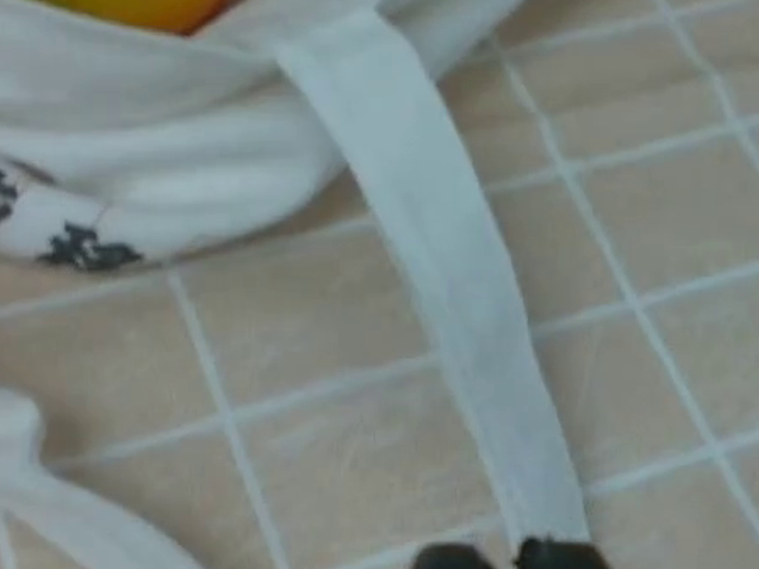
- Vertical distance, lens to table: 11.2 inches
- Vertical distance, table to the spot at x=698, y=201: 0.0 inches
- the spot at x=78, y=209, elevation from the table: 0.9 inches
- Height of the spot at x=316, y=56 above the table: 2.7 inches
